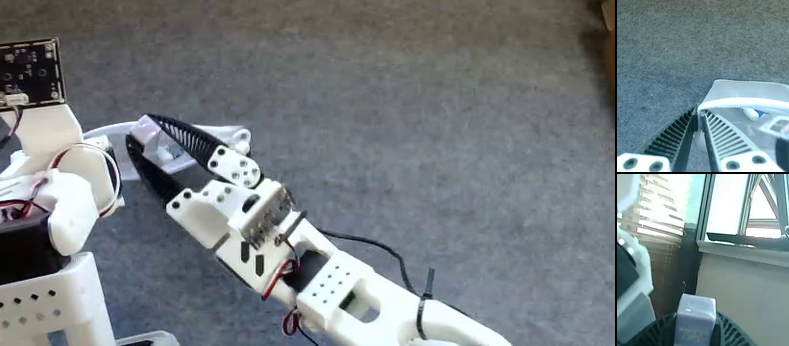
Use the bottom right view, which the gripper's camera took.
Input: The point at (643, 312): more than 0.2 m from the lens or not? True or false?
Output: false
